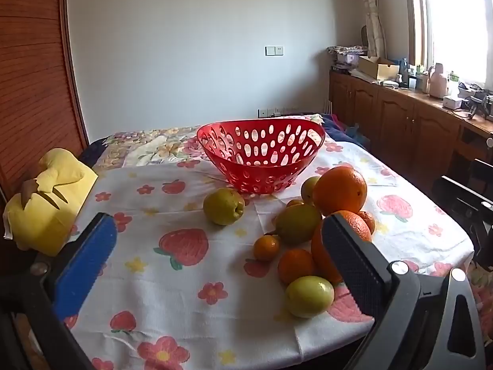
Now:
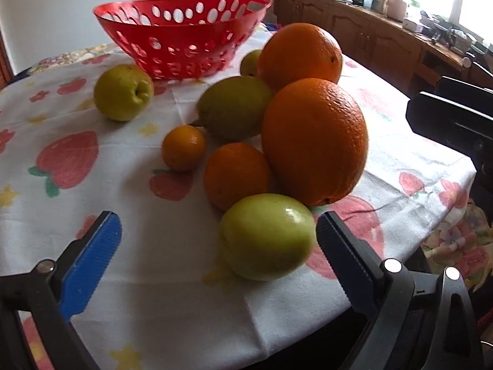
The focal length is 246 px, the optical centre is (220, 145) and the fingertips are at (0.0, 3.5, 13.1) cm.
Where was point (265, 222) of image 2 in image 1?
[309, 289]
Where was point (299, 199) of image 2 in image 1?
[327, 278]
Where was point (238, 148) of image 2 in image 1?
[298, 252]
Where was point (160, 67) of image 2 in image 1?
[246, 187]
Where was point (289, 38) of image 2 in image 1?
[333, 179]
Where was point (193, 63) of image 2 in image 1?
[269, 186]
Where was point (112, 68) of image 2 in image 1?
[220, 191]
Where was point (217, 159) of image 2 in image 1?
[286, 257]
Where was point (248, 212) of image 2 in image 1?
[300, 284]
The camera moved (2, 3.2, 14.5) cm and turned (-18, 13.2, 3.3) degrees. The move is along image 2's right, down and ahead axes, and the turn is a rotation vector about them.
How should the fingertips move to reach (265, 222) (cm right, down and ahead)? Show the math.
In image 1: (309, 289)
Lens distortion: too large to triangulate
Depth ≈ 11.3 cm
Right of the camera ≈ 2.2 cm
Down from the camera ≈ 3.7 cm
From the fingertips = (right, down, depth) - fingertips = (2.2, 3.7, 11.3) - (0.0, 3.5, 13.1) = (2.2, 0.2, -1.8) cm
Would the fingertips close on that exact spot? maybe
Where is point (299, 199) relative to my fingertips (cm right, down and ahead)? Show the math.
In image 1: (327, 278)
Lens distortion: too large to triangulate
Depth ≈ 15.0 cm
Right of the camera ≈ 5.1 cm
Down from the camera ≈ 3.5 cm
From the fingertips = (right, down, depth) - fingertips = (5.1, 3.5, 15.0) - (0.0, 3.5, 13.1) = (5.1, 0.0, 1.9) cm
Would the fingertips close on that exact spot? no
